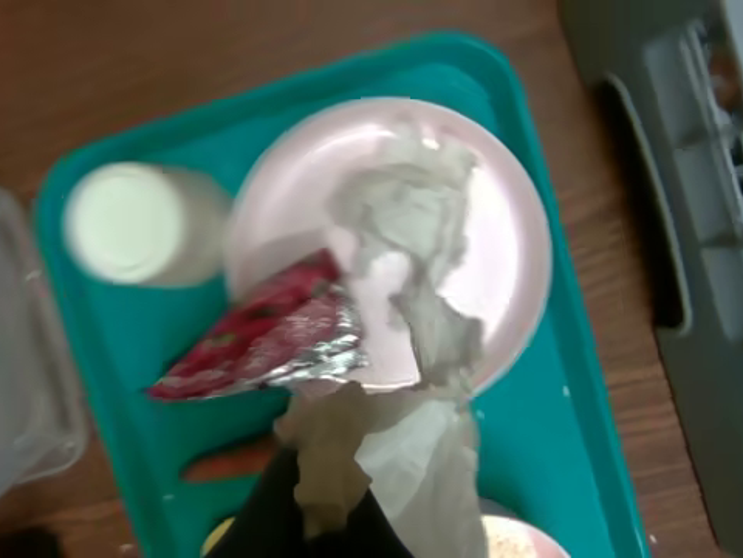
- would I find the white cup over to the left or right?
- left
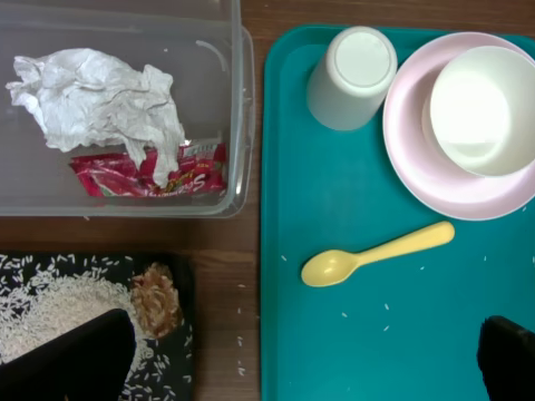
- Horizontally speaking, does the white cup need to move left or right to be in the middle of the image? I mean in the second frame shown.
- left
